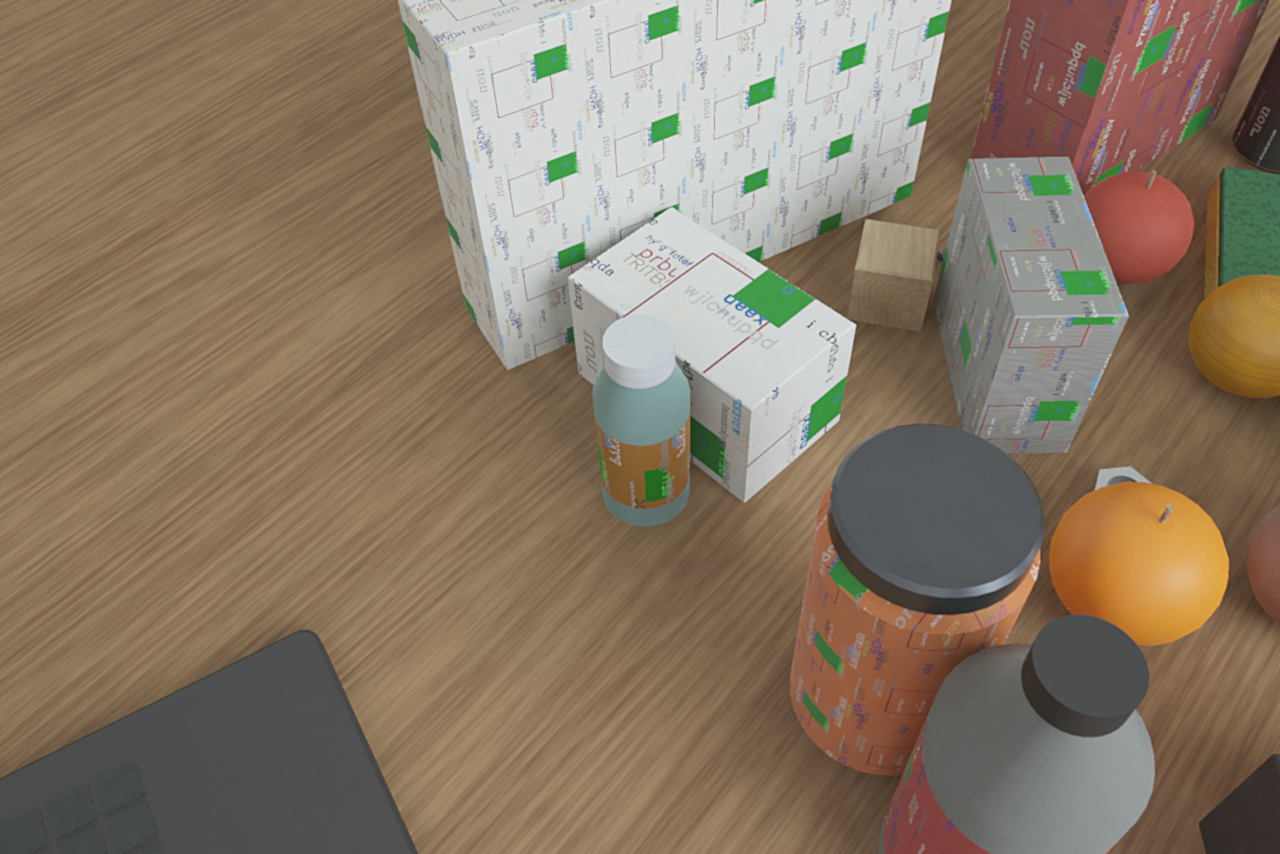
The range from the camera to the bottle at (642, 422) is 46.5 centimeters.
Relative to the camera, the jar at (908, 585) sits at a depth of 33.6 centimeters.
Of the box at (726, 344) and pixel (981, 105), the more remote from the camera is pixel (981, 105).
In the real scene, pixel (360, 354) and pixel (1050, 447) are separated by 36.5 centimeters, point to point.
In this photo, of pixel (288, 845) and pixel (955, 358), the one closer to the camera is pixel (288, 845).
